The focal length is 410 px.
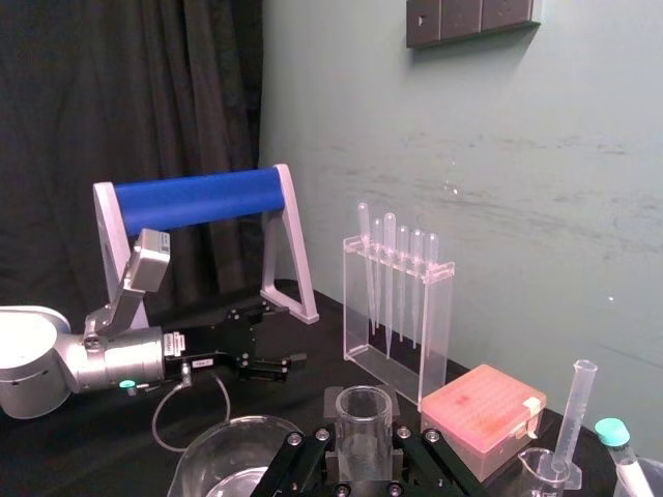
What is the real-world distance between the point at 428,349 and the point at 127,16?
3.490ft

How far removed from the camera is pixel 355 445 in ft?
0.46

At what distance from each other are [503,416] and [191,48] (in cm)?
90.9

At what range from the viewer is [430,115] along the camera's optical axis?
86.3 centimetres

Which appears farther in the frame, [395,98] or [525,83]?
[395,98]

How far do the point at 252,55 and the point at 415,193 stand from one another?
646 mm

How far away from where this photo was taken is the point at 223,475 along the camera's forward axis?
0.34 meters

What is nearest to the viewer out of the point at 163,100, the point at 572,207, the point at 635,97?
the point at 635,97

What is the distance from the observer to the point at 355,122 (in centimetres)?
105.1

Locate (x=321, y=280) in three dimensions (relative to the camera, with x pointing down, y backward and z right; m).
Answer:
(0.082, -1.342, -0.046)

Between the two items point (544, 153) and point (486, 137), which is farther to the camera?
point (486, 137)

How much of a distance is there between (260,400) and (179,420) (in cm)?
10.1

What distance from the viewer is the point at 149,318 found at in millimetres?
763

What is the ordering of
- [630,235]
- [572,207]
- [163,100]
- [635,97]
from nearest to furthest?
[635,97] → [630,235] → [572,207] → [163,100]

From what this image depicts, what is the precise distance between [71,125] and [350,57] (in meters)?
0.73

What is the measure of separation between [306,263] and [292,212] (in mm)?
92

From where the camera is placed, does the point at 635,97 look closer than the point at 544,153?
Yes

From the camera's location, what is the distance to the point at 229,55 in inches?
35.57

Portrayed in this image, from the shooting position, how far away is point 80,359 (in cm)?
38.0

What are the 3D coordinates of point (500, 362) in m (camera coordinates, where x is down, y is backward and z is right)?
(0.228, -0.858, 0.349)

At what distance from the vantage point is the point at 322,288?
1346mm

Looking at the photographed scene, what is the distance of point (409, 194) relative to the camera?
0.96 meters

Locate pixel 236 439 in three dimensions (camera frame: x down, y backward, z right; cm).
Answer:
(15.1, -33.1, -8.1)
